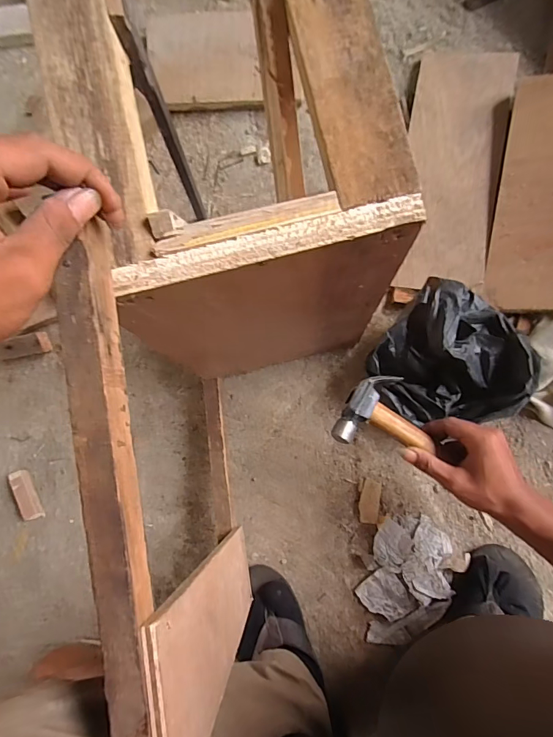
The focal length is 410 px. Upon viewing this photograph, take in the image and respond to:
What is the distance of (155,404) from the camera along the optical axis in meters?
0.629

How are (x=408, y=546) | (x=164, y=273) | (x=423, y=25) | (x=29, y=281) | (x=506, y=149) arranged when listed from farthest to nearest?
1. (x=423, y=25)
2. (x=506, y=149)
3. (x=408, y=546)
4. (x=164, y=273)
5. (x=29, y=281)

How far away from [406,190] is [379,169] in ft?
0.070

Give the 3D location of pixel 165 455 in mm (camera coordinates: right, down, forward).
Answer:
(-166, 136, 610)

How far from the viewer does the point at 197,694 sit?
25.0 centimetres

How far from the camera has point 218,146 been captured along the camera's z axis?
676 millimetres

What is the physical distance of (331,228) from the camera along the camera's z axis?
27.0 centimetres

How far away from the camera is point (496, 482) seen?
0.385 meters

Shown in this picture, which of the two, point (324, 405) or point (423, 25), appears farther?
point (423, 25)

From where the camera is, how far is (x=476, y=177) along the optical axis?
0.581 metres

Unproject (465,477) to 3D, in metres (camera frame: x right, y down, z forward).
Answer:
(0.194, 0.114, 0.393)

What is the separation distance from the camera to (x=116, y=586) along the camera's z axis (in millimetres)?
212

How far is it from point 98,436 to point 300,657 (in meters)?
0.423

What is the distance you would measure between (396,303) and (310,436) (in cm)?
22.2

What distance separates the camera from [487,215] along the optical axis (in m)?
0.568

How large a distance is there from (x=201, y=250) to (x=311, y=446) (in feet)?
1.200

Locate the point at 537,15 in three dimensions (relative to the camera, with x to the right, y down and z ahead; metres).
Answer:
(0.362, -0.476, 0.613)

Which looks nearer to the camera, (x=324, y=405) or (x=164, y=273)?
(x=164, y=273)

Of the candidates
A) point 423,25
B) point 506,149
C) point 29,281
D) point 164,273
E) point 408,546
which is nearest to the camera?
point 29,281

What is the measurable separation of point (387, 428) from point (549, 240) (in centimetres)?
34.1

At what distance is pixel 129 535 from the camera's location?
222 millimetres

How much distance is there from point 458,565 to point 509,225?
1.492 ft

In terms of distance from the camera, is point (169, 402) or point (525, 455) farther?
point (169, 402)
